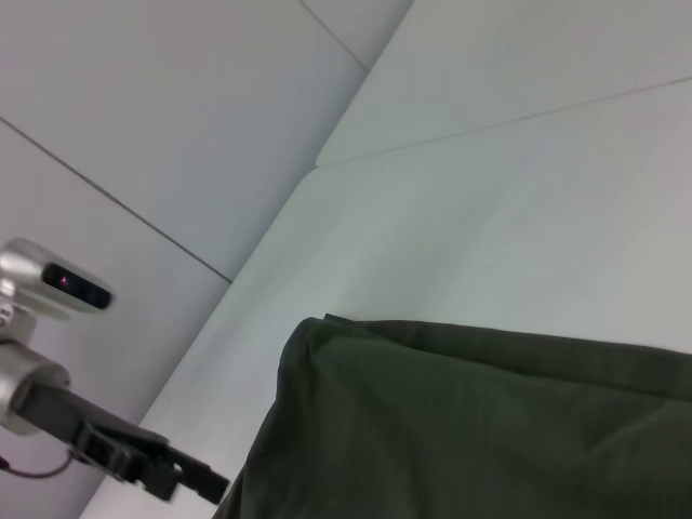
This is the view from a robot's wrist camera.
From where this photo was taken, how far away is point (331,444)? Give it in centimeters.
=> 47.7cm
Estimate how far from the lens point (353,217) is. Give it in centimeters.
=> 73.0cm
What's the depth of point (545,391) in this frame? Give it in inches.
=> 14.9in
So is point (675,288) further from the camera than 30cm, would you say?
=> yes
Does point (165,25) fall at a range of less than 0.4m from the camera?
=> no
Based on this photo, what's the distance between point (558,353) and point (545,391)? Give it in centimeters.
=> 2.6cm
